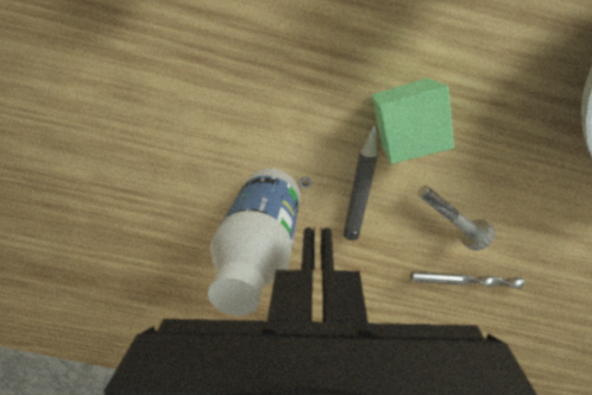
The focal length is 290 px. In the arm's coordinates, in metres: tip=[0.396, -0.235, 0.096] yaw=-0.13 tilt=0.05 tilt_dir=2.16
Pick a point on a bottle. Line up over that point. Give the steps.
Bottle: at (253, 240)
Spot straight below the gripper: (321, 166)
Error right in the picture ≈ -0.039 m
Error up in the picture ≈ -0.010 m
Picture right, in the arm's axes = (cos(yaw), sin(yaw)) = (cos(-0.13), sin(-0.13)) = (0.992, -0.130)
Picture up, in the arm's axes = (-sin(yaw), cos(yaw)) = (0.130, 0.992)
Move = error right * picture right + error up * picture up = -0.039 * (0.992, -0.130) + (-0.010) * (0.130, 0.992) = (-0.040, -0.005) m
New position = tip + move = (0.396, -0.235) + (-0.040, -0.005) = (0.356, -0.240) m
Distance to move = sqrt((-0.040)^2 + (-0.005)^2) = 0.040 m
Lined up to begin with (within 0.02 m)? 0.040 >= 0.02, so no
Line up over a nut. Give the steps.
Nut: at (306, 179)
Spot straight below the gripper: (321, 166)
Error right in the picture ≈ -0.013 m
Error up in the picture ≈ -0.011 m
Picture right, in the arm's axes = (cos(yaw), sin(yaw)) = (cos(-0.13), sin(-0.13)) = (0.992, -0.130)
Picture up, in the arm's axes = (-sin(yaw), cos(yaw)) = (0.130, 0.992)
Move = error right * picture right + error up * picture up = -0.013 * (0.992, -0.130) + (-0.011) * (0.130, 0.992) = (-0.014, -0.009) m
New position = tip + move = (0.396, -0.235) + (-0.014, -0.009) = (0.382, -0.244) m
Distance to move = sqrt((-0.014)^2 + (-0.009)^2) = 0.017 m
Lined up to begin with (within 0.02 m)? 0.017 < 0.02, so yes
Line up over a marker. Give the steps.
Marker: at (361, 187)
Spot straight below the gripper: (321, 166)
Error right in the picture ≈ 0.035 m
Error up in the picture ≈ -0.013 m
Picture right, in the arm's axes = (cos(yaw), sin(yaw)) = (cos(-0.13), sin(-0.13)) = (0.992, -0.130)
Picture up, in the arm's axes = (-sin(yaw), cos(yaw)) = (0.130, 0.992)
Move = error right * picture right + error up * picture up = 0.035 * (0.992, -0.130) + (-0.013) * (0.130, 0.992) = (0.033, -0.017) m
New position = tip + move = (0.396, -0.235) + (0.033, -0.017) = (0.429, -0.252) m
Distance to move = sqrt(0.033^2 + (-0.017)^2) = 0.037 m
Lined up to begin with (within 0.02 m)? 0.037 >= 0.02, so no
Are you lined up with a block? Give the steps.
Block: at (414, 119)
Spot straight below the gripper: (321, 166)
Error right in the picture ≈ 0.062 m
Error up in the picture ≈ 0.052 m
Picture right, in the arm's axes = (cos(yaw), sin(yaw)) = (cos(-0.13), sin(-0.13)) = (0.992, -0.130)
Picture up, in the arm's axes = (-sin(yaw), cos(yaw)) = (0.130, 0.992)
Move = error right * picture right + error up * picture up = 0.062 * (0.992, -0.130) + 0.052 * (0.130, 0.992) = (0.068, 0.044) m
New position = tip + move = (0.396, -0.235) + (0.068, 0.044) = (0.464, -0.191) m
Distance to move = sqrt(0.068^2 + 0.044^2) = 0.081 m
Lined up (within 0.02 m)? 0.081 >= 0.02, so no
